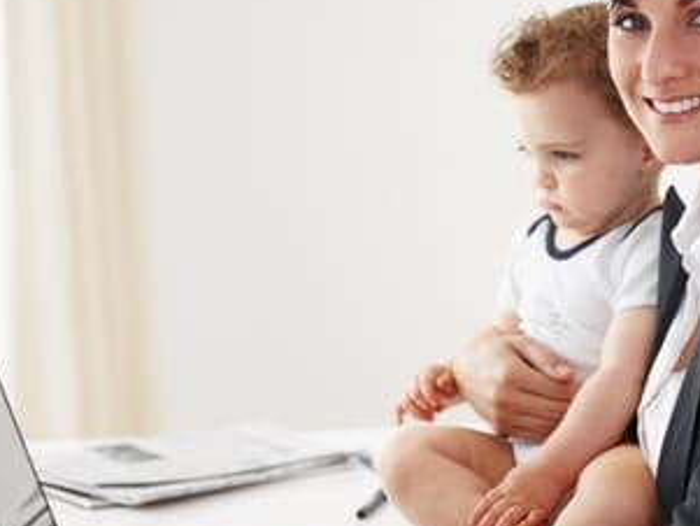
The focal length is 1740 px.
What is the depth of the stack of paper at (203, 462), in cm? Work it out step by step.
Edges: (40, 479), (375, 451)
True span ≈ 39.6 cm
Apparent span = √((375 - 40)² + (479 - 451)²) = 336 px
Depth = focal length · true span / apparent span = 1740 · 39.6 / 336 = 205.1 cm
